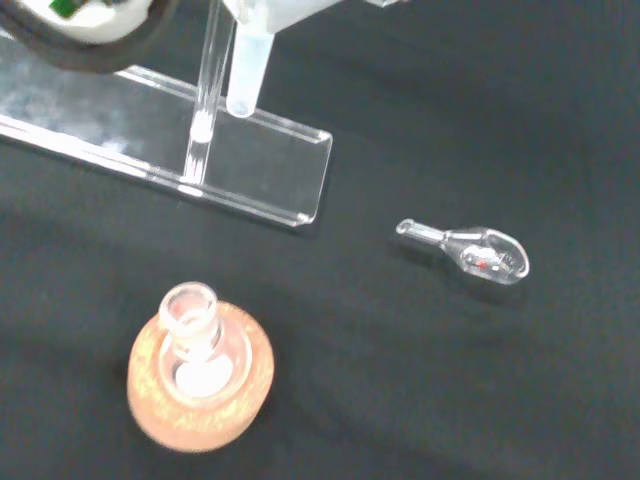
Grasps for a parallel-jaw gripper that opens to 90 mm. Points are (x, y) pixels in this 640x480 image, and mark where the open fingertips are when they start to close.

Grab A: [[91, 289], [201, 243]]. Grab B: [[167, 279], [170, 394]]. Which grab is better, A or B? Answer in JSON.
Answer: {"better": "B", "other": "misses"}

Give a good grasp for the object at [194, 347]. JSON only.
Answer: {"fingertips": [[122, 381], [259, 282]]}

